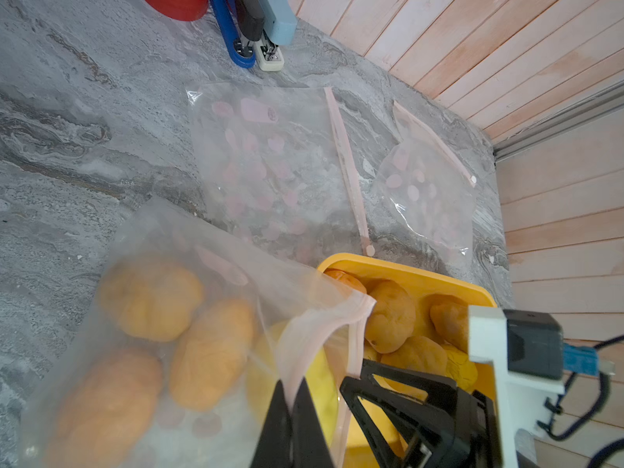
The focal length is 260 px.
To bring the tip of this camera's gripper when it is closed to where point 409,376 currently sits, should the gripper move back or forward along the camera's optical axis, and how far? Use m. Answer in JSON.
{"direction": "forward", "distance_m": 0.136}

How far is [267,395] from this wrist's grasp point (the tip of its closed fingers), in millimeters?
118

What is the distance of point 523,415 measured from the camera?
15.2 cm

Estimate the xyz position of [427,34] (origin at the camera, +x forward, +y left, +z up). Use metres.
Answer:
(0.474, -0.195, 0.320)

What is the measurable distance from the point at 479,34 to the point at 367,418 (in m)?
0.580

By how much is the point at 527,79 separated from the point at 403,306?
0.531 m

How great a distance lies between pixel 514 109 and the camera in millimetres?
627

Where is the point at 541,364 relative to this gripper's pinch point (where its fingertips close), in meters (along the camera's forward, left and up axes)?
(0.058, -0.132, -0.014)

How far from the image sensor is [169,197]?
27.3 centimetres

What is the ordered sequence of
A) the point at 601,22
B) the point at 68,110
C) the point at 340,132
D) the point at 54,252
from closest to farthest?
1. the point at 54,252
2. the point at 68,110
3. the point at 340,132
4. the point at 601,22

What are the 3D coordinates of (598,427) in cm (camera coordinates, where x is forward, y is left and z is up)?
(52.1, -52.5, -33.3)

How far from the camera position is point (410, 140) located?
51.8 cm

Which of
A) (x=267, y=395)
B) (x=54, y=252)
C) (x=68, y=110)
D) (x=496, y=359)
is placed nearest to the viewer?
(x=496, y=359)

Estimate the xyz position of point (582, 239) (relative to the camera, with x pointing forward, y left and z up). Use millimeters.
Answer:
(585, -550, -11)

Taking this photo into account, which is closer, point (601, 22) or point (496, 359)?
point (496, 359)

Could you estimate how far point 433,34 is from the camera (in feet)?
1.556

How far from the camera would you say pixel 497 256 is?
601 mm

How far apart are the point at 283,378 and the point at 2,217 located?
0.284 meters

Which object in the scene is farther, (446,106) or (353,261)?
(446,106)

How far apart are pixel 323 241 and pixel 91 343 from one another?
0.268 metres

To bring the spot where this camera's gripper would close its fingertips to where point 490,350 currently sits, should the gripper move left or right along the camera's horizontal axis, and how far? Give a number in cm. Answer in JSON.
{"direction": "right", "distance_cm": 11.3}

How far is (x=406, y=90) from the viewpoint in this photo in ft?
1.805

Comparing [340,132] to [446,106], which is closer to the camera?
[340,132]

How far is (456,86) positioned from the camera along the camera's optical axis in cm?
57.1

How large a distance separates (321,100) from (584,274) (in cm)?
61.9

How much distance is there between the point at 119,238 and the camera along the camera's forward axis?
24.0 cm
